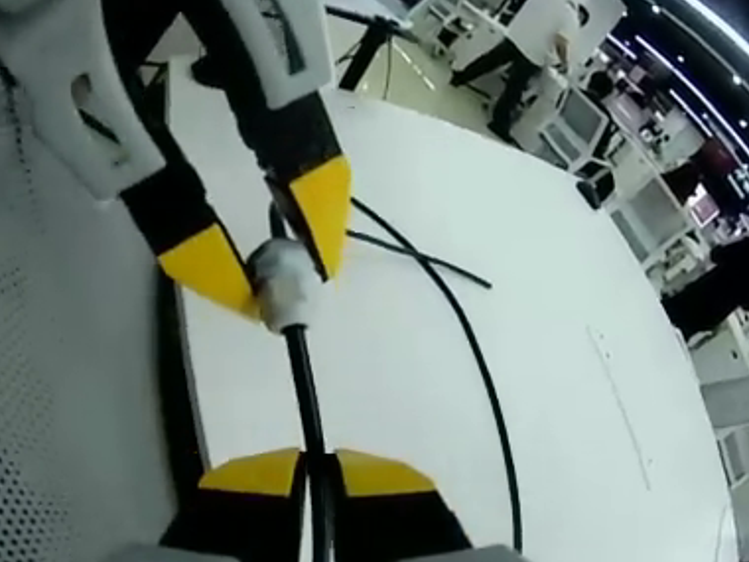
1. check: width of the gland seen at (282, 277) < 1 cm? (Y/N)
N
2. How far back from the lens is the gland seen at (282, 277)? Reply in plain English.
From where the picture was taken, the gland seen at (282, 277) is about 136 mm away.
